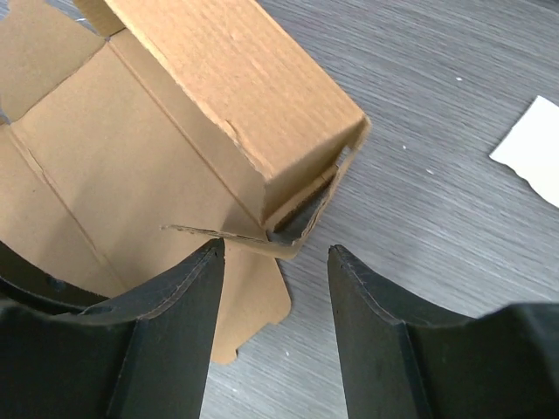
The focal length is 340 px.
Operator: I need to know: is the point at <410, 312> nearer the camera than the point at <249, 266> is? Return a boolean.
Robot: true
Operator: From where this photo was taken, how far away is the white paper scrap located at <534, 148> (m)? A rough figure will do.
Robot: about 0.20 metres
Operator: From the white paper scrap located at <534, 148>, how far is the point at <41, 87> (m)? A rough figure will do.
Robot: about 0.32 metres
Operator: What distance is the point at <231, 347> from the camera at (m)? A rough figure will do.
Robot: about 0.20 metres
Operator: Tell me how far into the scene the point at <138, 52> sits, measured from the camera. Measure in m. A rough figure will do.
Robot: about 0.23 metres
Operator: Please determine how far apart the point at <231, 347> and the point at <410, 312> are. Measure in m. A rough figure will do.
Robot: about 0.15 metres
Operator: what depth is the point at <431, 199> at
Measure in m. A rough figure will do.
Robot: about 0.21 metres
